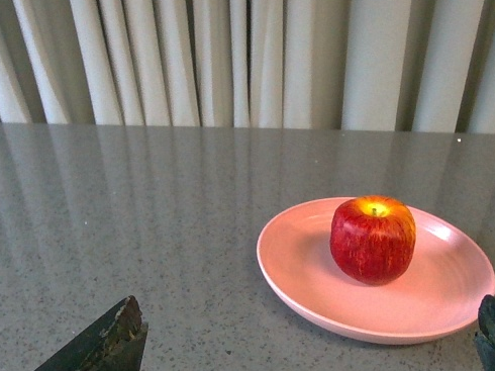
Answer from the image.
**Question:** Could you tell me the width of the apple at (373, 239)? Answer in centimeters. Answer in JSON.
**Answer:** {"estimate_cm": 6.6}

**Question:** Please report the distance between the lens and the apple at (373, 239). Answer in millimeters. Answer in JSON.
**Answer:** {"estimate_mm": 302}

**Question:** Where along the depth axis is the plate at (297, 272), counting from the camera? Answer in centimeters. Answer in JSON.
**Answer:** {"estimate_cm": 35.2}

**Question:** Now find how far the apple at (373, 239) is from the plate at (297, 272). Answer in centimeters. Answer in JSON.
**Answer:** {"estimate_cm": 7.9}

